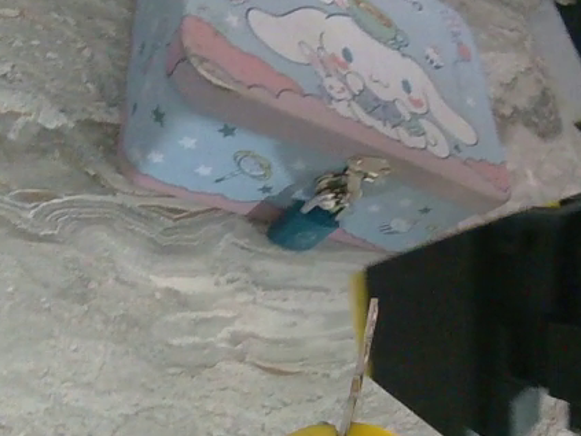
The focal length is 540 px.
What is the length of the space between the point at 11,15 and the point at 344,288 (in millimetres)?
189

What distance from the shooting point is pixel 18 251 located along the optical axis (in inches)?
7.53

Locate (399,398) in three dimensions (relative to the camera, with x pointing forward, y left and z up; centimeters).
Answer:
(14.2, -2.9, -4.9)

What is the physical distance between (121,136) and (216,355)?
0.10 meters

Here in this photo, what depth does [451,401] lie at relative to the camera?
0.13 m

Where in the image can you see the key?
[356,384]

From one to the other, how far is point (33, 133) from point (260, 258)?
0.345 feet

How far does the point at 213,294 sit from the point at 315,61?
10.3 cm

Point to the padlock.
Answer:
(298, 221)

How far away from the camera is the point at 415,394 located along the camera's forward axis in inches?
5.38

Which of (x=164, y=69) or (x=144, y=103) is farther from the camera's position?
(x=144, y=103)

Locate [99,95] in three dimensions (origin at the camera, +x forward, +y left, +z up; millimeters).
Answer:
(240, 82, 52)

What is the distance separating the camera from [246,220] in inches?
10.05

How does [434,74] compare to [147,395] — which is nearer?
[147,395]

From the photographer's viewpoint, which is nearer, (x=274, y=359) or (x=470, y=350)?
(x=470, y=350)

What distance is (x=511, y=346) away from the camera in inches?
4.74

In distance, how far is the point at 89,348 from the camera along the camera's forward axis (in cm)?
18.9

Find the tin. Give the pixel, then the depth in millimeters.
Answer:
(298, 50), 212 millimeters

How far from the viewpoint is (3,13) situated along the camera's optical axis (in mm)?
232

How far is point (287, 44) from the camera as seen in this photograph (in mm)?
209
